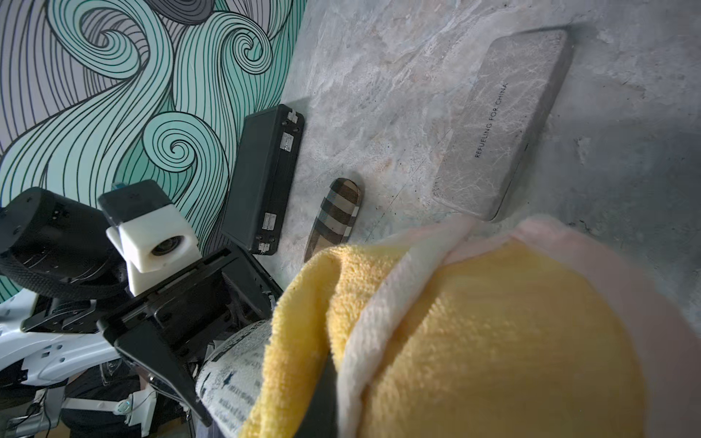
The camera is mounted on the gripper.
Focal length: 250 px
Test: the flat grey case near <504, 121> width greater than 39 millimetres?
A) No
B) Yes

B)

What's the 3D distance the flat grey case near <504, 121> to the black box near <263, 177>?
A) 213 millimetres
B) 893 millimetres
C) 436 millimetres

C)

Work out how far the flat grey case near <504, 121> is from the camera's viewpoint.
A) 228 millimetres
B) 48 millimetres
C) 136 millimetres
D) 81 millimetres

A)

